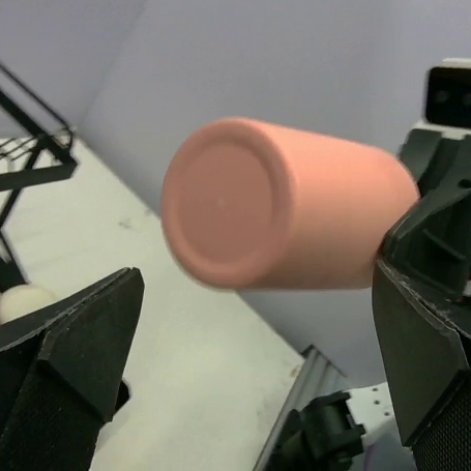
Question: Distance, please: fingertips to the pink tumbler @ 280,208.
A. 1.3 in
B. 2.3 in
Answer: A. 1.3 in

